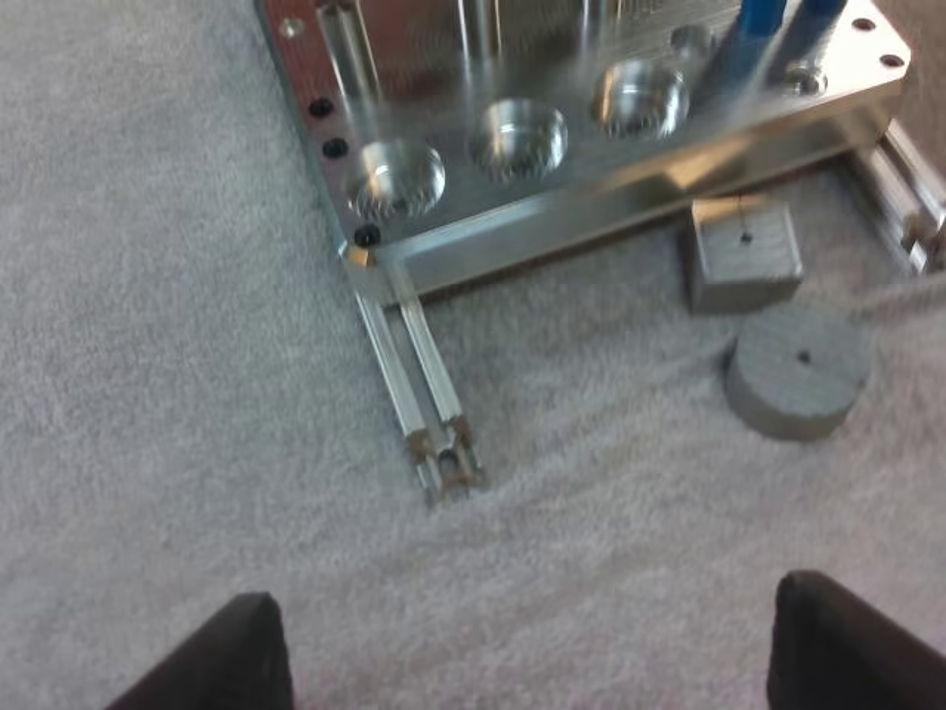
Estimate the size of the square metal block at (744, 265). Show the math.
Actual size ≈ 4.6 cm
Opposite edges: (739, 197), (748, 309)
Apparent size = √((748 - 739)² + (309 - 197)²) = 112 px
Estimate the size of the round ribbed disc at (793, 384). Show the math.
Actual size ≈ 5.3 cm
Opposite edges: (776, 437), (819, 307)
Apparent size = √((819 - 776)² + (437 - 307)²) = 137 px
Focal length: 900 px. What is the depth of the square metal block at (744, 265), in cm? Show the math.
Distance = focal length × actual size / apparent size = 900 × 4.6 / 112 = 37.0 cm
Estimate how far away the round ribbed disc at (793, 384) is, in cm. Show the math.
Distance = focal length × actual size / apparent size = 900 × 5.3 / 137 = 34.8 cm
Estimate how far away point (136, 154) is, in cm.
44.1
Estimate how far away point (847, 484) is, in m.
0.349
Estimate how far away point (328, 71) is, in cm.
38.0
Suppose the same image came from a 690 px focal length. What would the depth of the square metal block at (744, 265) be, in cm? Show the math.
Distance = focal length × actual size / apparent size = 690 × 4.6 / 112 = 28.3 cm
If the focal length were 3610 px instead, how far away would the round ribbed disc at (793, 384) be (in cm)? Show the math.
Distance = focal length × actual size / apparent size = 3610 × 5.3 / 137 = 139.7 cm
